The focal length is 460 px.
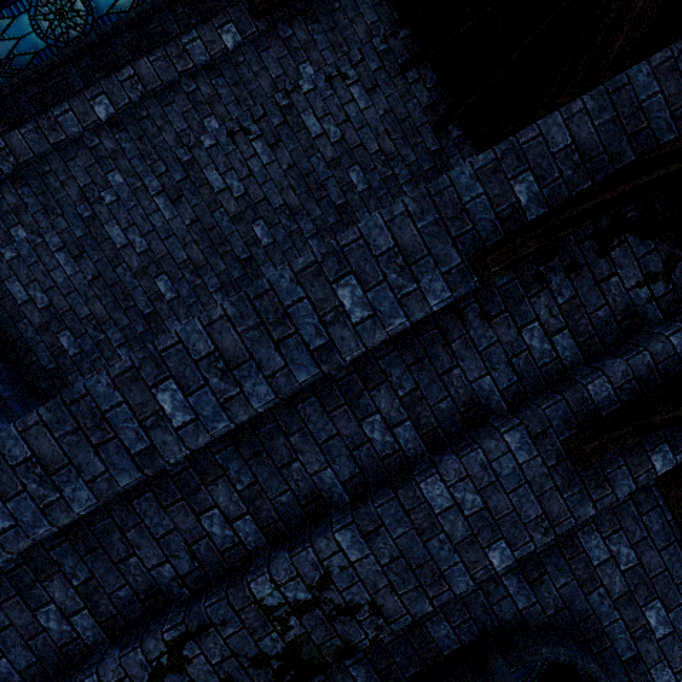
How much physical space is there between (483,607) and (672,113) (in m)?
4.21

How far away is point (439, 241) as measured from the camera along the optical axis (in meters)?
3.25

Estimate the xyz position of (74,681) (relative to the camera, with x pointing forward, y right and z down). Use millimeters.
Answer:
(3639, -2012, 2556)

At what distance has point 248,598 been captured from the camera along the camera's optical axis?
359 cm

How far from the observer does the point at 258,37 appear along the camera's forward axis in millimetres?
5940

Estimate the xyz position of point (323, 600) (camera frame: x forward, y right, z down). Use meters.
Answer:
(3.63, -0.13, 1.97)

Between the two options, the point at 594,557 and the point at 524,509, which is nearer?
the point at 524,509

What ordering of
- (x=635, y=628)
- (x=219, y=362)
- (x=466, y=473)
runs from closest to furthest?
(x=219, y=362) → (x=466, y=473) → (x=635, y=628)

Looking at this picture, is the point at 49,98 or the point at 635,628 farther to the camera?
the point at 49,98

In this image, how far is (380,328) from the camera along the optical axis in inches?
131

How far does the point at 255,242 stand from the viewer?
636 centimetres

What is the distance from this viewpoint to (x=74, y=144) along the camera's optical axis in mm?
6015

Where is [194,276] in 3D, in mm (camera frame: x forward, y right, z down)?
(6384, -2061, -921)

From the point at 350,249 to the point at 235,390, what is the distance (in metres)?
1.31

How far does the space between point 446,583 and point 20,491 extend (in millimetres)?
3226

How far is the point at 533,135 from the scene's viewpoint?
10.4 ft

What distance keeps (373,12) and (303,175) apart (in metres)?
2.42

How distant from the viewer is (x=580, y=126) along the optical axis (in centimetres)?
319

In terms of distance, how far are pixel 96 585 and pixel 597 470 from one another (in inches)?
161

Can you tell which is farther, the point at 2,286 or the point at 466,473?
the point at 2,286

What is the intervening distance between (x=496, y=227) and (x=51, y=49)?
6810 millimetres

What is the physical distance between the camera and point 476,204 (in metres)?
3.23

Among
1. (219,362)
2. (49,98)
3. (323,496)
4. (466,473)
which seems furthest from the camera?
(49,98)
